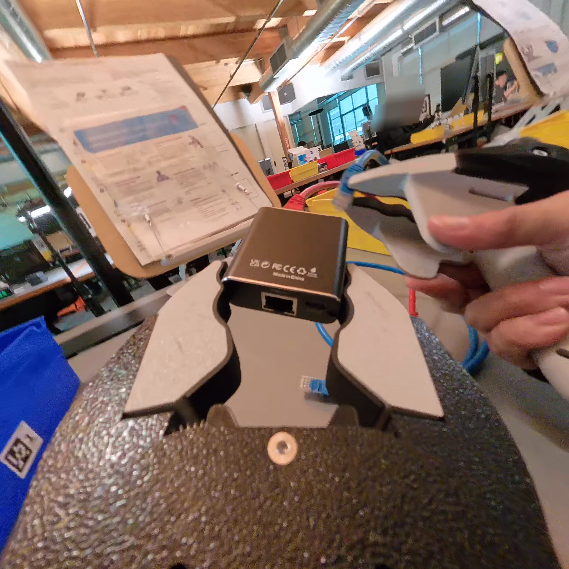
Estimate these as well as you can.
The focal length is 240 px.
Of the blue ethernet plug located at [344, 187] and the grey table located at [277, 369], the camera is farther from the grey table.
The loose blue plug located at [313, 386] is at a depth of 205 millimetres.
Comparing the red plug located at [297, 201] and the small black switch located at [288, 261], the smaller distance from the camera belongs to the small black switch.
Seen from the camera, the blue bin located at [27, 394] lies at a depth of 240 millimetres.
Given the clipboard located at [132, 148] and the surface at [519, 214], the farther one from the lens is the clipboard located at [132, 148].
